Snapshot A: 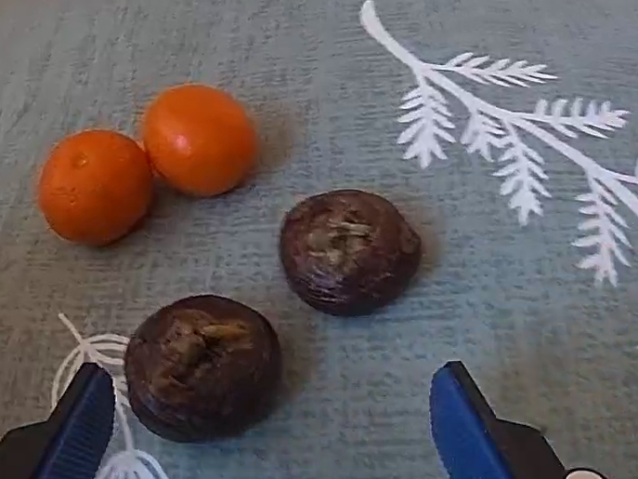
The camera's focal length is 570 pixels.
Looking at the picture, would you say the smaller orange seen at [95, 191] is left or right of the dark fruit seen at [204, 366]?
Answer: left
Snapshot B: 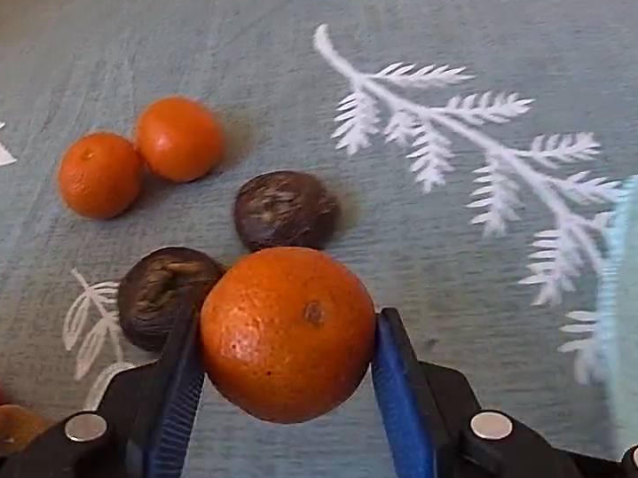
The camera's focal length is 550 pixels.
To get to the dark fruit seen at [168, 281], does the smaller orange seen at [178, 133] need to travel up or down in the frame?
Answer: down
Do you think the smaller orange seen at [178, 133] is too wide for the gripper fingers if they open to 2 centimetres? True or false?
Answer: true
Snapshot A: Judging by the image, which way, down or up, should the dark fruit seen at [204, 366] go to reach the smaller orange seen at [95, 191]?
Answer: up
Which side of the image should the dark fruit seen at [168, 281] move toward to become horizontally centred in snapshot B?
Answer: right
